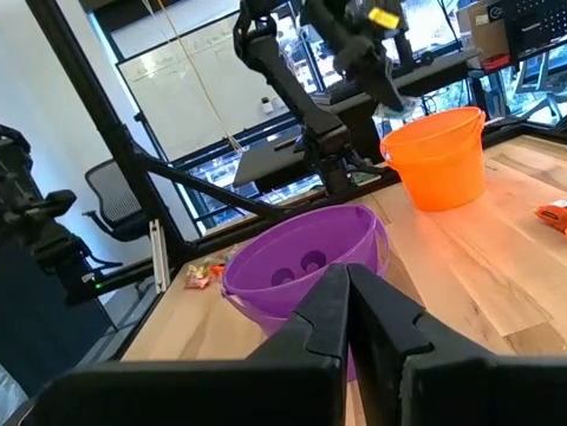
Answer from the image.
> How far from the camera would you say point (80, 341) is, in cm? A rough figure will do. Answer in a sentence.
Relative to the camera, point (80, 341) sits at a depth of 266 centimeters.
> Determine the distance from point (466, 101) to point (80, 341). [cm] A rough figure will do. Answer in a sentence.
The straight-line distance between point (466, 101) and point (80, 341) is 305 centimeters.
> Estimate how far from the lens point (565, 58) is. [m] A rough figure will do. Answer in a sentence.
The range from the camera to point (565, 58) is 2.65 meters.
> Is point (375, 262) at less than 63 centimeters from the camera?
yes
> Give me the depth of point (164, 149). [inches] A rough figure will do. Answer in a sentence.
Looking through the camera, point (164, 149) is about 141 inches away.
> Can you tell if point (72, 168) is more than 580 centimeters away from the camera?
no
